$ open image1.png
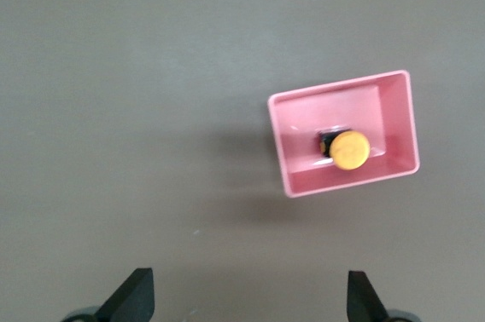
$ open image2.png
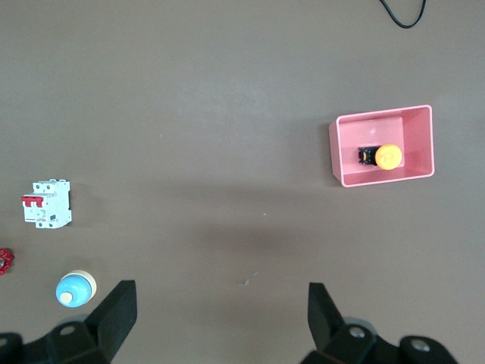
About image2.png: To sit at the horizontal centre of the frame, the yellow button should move left.
